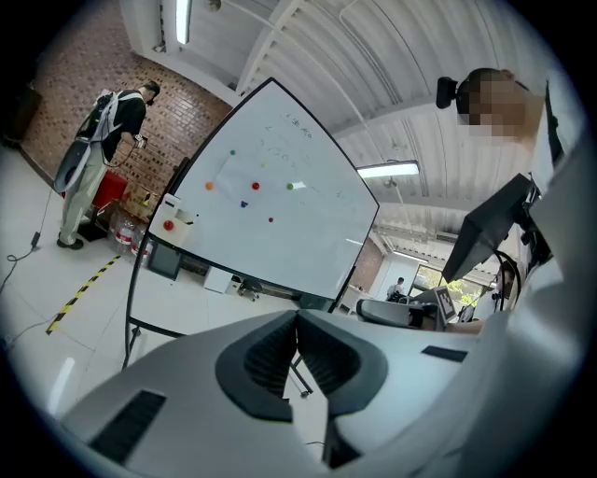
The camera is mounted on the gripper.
does the whiteboard seen at (270, 210) sit closer to the lens than point (382, 198) does
Answer yes or no.
Yes.
Point (400, 158) is how far from the camera? [centimeters]
163.0
What's the camera's distance to point (307, 235)? [centimeters]
76.6
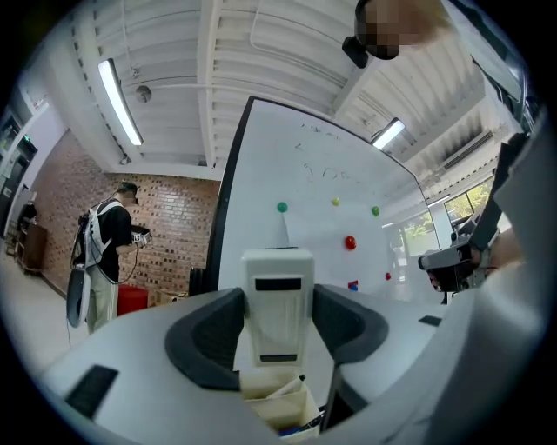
does point (383, 215) sit closer to the lens than the eraser seen at (279, 308) does
Answer yes or no.
No.
Point (181, 282) is how far from the camera? [centimeters]
135.9
What's the camera's distance to point (309, 186)? [centimeters]
29.0
